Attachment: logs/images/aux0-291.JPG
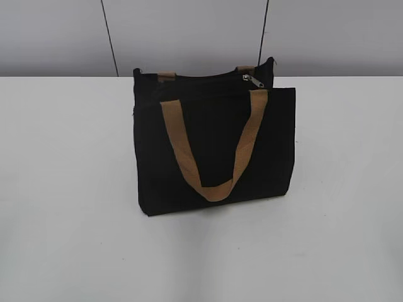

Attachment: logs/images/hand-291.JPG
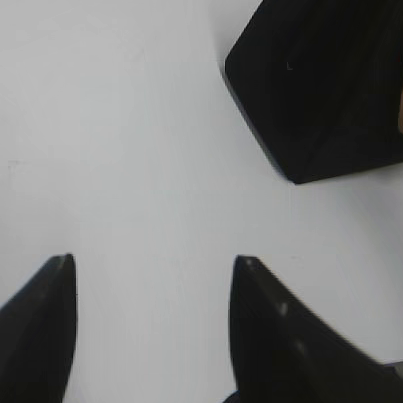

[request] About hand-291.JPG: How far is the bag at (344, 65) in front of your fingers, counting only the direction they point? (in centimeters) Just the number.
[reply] 22
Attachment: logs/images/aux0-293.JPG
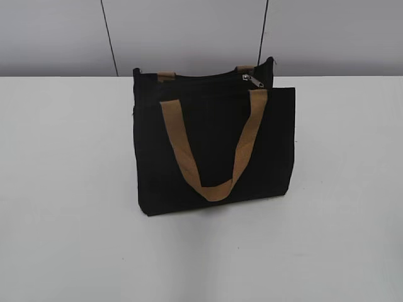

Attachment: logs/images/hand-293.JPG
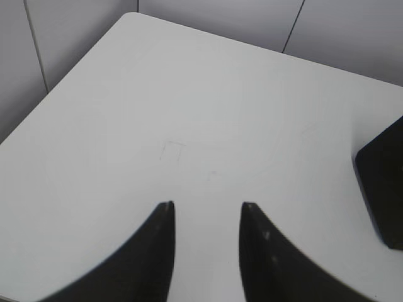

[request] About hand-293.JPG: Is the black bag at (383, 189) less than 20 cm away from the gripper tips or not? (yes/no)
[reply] no
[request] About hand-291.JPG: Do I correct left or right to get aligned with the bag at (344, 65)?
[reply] right
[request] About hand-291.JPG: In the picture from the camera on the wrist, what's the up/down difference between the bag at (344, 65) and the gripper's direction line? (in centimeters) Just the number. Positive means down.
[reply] -2
